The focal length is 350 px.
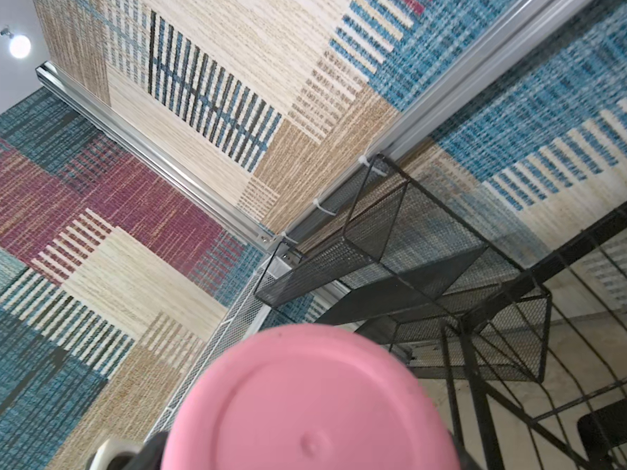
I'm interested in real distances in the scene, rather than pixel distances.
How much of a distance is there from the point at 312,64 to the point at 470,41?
174 millimetres

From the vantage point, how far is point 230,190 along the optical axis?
71.8 cm

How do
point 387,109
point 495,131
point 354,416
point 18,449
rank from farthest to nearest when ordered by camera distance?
point 18,449, point 387,109, point 495,131, point 354,416

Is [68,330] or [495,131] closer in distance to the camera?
[495,131]

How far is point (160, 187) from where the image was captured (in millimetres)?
729

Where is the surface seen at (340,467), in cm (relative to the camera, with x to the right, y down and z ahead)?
(0.5, 4.4, 7.0)

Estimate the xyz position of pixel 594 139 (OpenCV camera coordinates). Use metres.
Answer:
(0.287, -0.091, 0.383)

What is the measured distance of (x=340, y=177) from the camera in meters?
0.490

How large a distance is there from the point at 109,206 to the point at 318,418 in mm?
718

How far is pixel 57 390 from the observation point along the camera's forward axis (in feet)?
1.774

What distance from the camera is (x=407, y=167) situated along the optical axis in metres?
0.498

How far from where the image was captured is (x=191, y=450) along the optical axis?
0.221 ft

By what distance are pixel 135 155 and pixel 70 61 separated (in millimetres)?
180

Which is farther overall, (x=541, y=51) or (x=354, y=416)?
(x=541, y=51)

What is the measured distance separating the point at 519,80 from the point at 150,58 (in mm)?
501

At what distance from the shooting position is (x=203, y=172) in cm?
71.1

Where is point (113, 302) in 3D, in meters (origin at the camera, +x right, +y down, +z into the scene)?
(-0.361, 0.113, 0.620)

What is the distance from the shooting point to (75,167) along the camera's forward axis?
663 mm

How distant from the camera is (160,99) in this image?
60.6 cm

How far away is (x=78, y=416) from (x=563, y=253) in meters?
0.679

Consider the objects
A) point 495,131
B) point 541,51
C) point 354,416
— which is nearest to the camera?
point 354,416

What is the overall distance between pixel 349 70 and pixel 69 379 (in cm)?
60.7

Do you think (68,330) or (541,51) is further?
(68,330)
